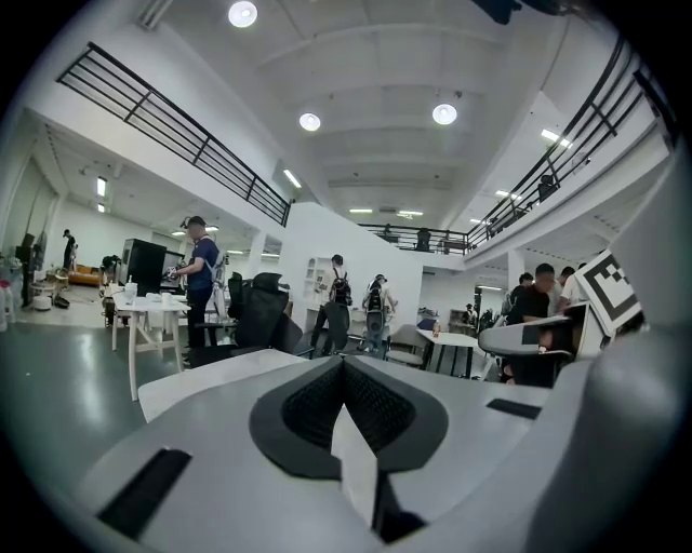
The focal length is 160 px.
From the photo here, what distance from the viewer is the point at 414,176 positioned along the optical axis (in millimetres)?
5359

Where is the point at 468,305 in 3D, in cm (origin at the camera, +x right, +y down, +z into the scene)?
(432.3, 95.4, 483.0)

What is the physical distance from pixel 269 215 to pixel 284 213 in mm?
653

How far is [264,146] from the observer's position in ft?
11.612

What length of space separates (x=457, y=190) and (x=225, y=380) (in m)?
7.429

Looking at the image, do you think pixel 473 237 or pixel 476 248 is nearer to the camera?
pixel 476 248

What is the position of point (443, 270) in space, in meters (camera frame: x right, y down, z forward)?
(3.285, -0.240, 4.893)

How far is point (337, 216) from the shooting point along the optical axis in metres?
4.157

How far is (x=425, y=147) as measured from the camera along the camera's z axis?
158.95 inches

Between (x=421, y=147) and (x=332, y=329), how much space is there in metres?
5.972

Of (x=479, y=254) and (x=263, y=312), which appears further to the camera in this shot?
(x=479, y=254)

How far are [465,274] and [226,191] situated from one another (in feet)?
23.962

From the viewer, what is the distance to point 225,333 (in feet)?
8.400

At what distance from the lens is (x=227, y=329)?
2712 mm

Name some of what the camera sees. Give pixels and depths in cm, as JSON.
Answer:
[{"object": "table", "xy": [215, 372], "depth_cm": 43.8}]

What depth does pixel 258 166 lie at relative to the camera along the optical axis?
11.704 feet

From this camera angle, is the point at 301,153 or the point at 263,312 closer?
the point at 263,312

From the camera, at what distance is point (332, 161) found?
5454 millimetres
